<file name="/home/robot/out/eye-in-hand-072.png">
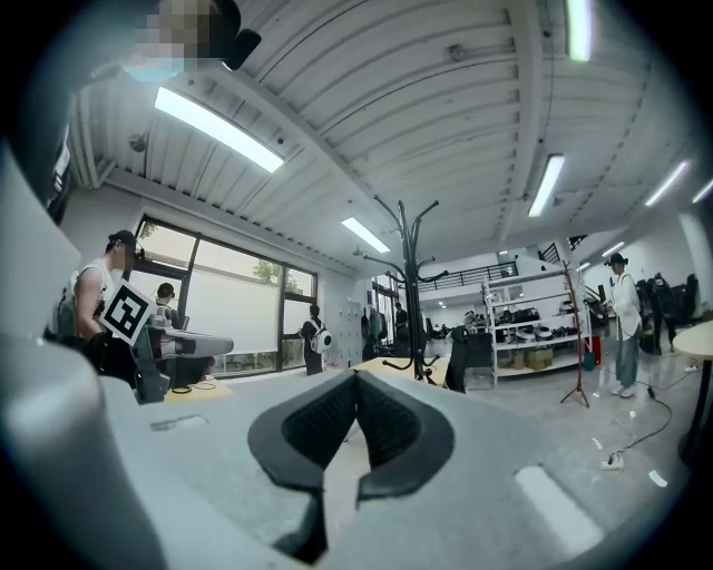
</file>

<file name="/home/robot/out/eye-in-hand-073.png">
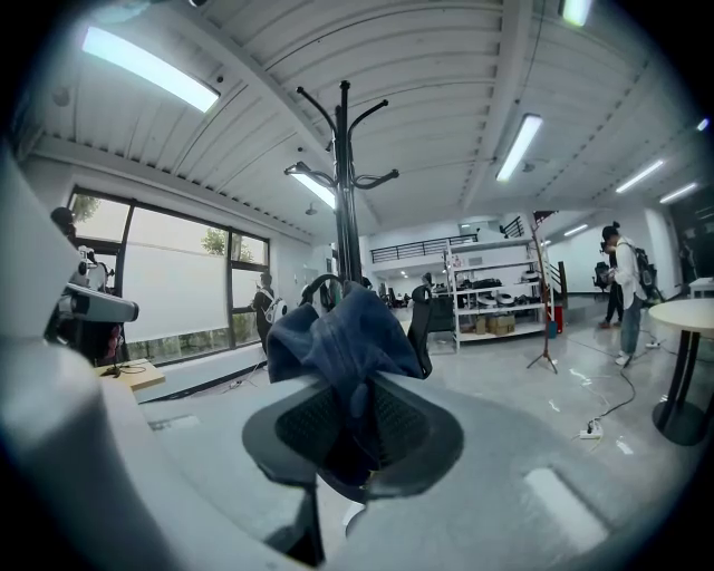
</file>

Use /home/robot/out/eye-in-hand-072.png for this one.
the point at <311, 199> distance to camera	6.9 ft
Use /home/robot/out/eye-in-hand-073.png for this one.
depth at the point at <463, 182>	7.8 ft
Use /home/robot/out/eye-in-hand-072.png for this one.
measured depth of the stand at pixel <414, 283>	2.0 ft
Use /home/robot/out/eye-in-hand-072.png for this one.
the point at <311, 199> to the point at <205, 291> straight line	7.1 ft
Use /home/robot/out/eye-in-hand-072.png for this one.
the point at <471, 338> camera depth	7.7 ft
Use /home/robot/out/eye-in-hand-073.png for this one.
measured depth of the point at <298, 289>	10.4 ft
